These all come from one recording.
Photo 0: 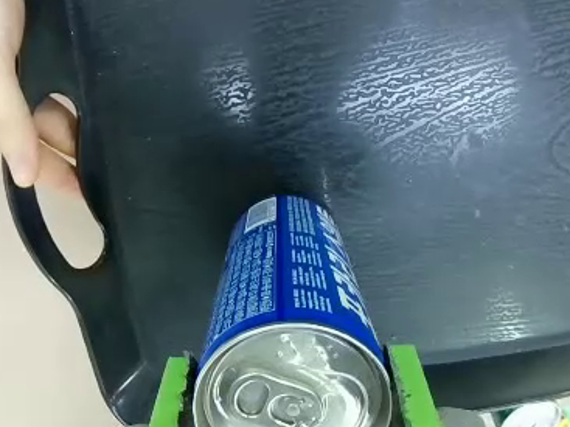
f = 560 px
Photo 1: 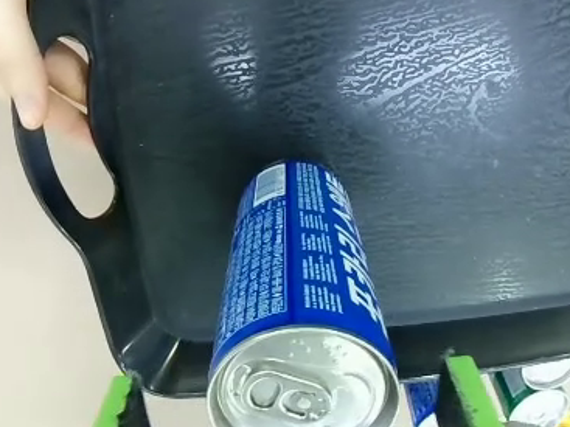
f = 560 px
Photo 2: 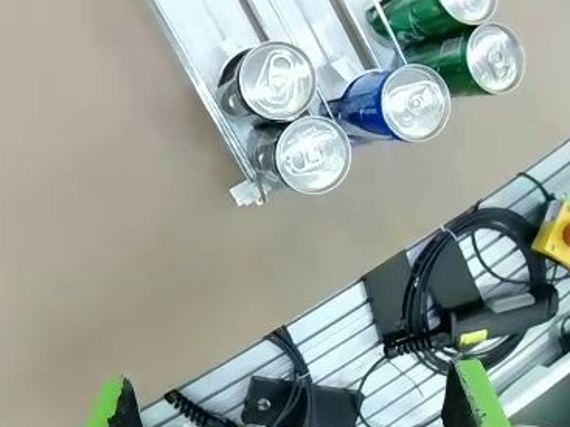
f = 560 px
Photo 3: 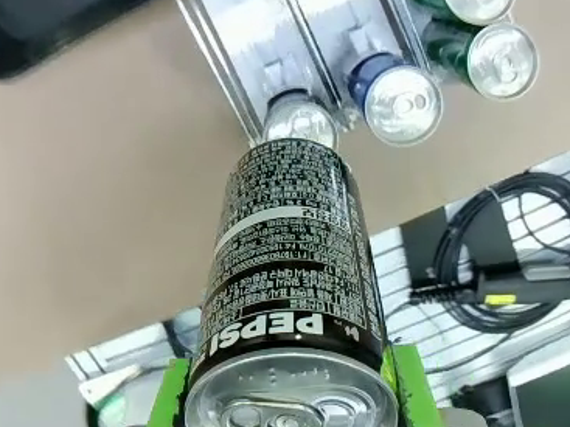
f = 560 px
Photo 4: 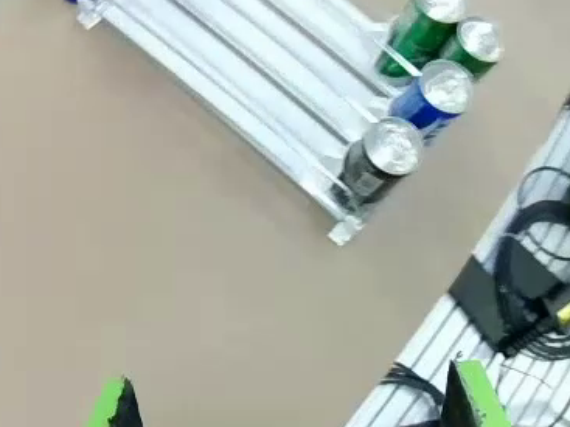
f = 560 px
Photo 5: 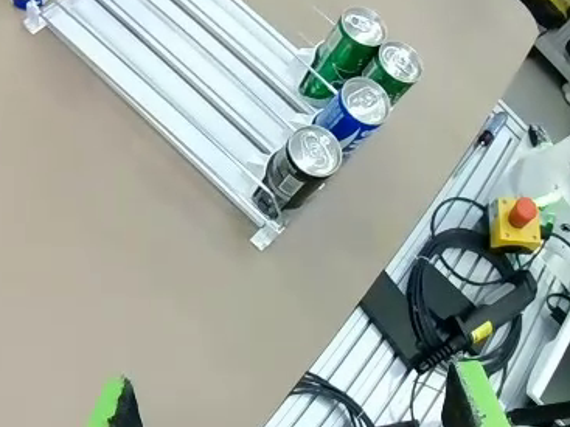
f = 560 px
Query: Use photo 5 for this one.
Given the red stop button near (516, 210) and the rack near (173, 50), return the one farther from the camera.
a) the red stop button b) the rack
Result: a
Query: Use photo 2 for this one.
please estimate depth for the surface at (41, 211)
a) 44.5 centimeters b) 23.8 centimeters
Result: a
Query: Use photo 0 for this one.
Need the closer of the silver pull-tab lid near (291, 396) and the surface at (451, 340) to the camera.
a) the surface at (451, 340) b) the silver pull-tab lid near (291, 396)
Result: b
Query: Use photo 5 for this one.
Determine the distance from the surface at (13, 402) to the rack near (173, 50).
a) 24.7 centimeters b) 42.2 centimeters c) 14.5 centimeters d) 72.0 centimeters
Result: b
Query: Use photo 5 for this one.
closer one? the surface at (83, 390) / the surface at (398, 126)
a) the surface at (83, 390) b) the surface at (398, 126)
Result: a
